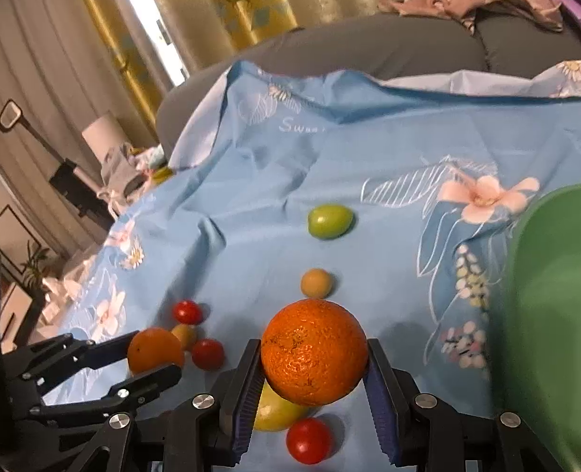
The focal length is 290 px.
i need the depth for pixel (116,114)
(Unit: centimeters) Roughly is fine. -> Pixel (116,114) sits about 108 centimeters away.
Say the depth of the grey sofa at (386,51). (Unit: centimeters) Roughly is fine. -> About 44 centimeters from the camera.
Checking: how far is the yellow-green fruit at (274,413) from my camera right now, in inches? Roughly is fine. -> 6 inches or so.
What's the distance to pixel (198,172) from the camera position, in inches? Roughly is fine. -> Roughly 21 inches from the viewpoint.
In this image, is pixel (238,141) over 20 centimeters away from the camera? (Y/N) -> Y.
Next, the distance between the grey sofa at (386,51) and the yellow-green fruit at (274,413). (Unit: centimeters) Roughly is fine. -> roughly 56 centimeters
